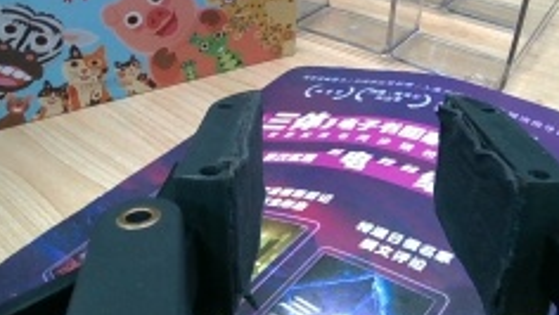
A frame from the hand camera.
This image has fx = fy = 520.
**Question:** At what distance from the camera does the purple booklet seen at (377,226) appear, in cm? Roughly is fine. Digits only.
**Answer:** 17

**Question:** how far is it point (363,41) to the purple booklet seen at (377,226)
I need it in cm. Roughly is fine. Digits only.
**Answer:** 23

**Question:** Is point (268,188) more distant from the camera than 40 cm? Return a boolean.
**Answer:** False

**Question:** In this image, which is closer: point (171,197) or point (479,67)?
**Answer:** point (171,197)

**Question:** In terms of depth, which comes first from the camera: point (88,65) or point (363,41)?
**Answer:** point (88,65)

